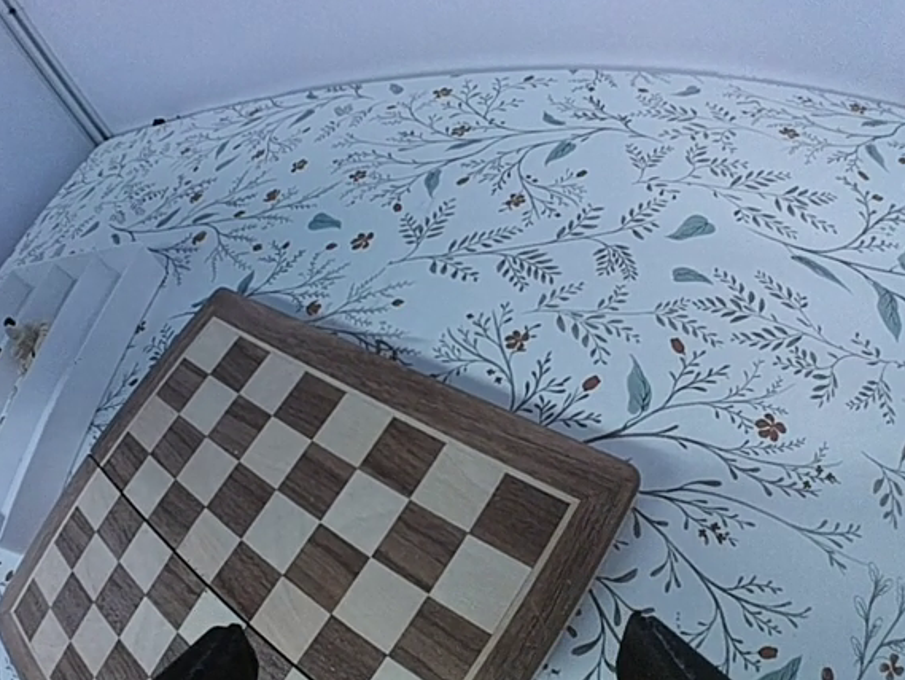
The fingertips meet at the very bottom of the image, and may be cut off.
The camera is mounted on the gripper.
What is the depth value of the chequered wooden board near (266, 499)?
The estimated depth of the chequered wooden board near (266, 499) from the camera is 249 millimeters.
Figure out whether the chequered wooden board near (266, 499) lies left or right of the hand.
In the photo, the chequered wooden board near (266, 499) is found to the left of the gripper.
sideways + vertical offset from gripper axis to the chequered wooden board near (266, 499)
To line the gripper up with the chequered wooden board near (266, 499) in its own frame, it should move 77 millimeters left and 71 millimeters down.
